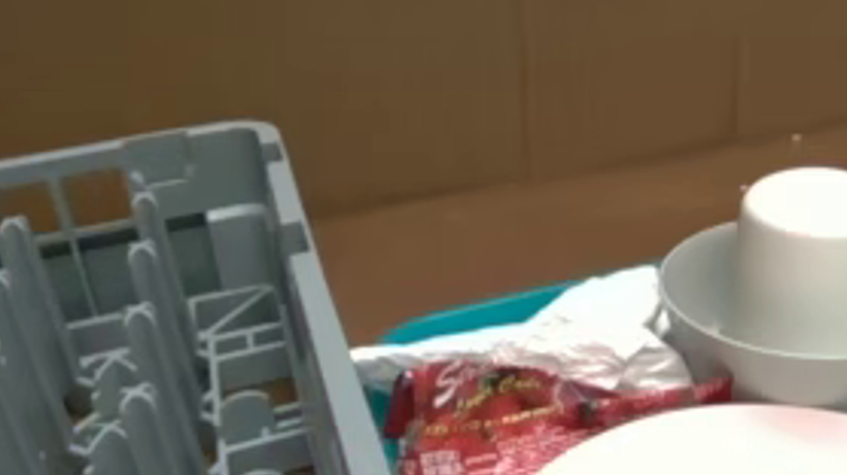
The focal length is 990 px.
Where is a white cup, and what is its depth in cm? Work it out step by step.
Pixel: (818, 293)
Opposite edges: (815, 168), (815, 351)
Span in the image = 351 - 168 = 183 px
Actual span ≈ 7.1 cm
Distance from the camera = focal length × actual span / span in the image = 990 × 7.1 / 183 = 38.4 cm
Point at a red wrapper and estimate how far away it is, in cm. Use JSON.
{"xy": [479, 418], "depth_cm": 35.6}
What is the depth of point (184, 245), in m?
0.49
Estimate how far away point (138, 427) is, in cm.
29.8
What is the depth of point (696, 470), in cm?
35.0
